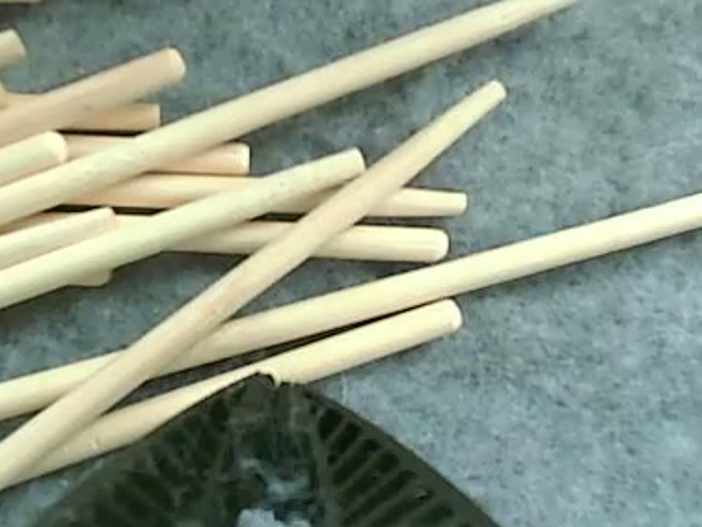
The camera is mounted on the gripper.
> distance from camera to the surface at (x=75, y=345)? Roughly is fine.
14 cm.
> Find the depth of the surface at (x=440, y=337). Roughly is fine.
14 cm.
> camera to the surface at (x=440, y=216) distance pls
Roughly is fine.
14 cm.
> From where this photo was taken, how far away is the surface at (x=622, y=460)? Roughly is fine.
14 cm.
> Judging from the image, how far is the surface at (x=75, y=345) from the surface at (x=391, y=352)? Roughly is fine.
5 cm.
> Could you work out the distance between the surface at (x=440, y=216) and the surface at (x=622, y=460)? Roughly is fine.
5 cm.
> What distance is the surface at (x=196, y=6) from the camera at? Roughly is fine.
15 cm.
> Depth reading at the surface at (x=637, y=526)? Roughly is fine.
14 cm.
